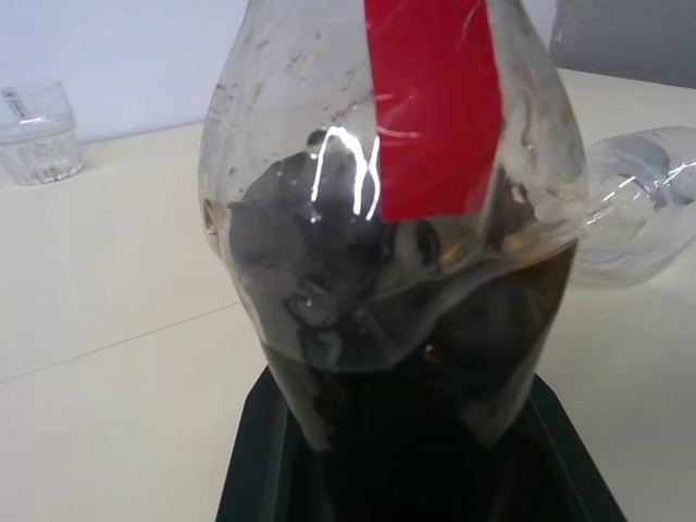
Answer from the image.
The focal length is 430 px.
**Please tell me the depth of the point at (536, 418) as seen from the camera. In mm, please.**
69 mm

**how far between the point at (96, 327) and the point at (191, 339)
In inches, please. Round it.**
2 in

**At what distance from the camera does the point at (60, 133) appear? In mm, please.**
403 mm

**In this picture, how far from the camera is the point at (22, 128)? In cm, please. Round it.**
39 cm

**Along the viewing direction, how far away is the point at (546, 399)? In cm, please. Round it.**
8 cm

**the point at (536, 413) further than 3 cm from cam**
yes

